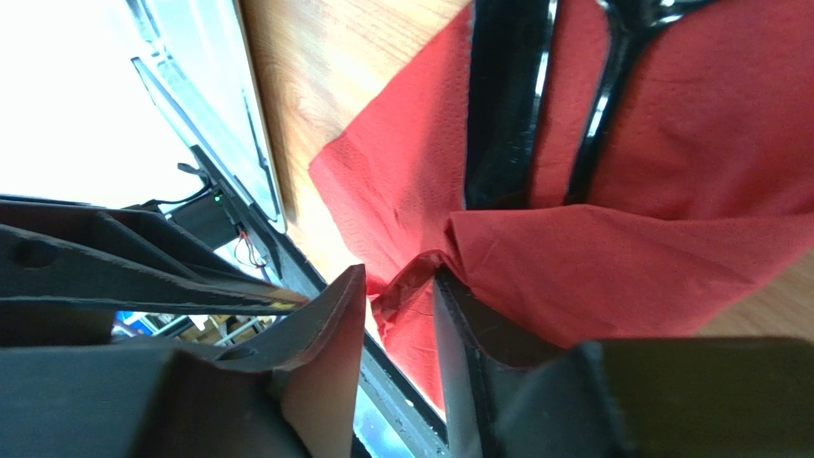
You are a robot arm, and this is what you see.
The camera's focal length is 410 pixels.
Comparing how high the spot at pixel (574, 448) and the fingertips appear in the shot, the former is lower.
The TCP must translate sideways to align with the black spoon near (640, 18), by 3.6 centimetres to the right.
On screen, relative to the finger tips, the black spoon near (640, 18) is higher.
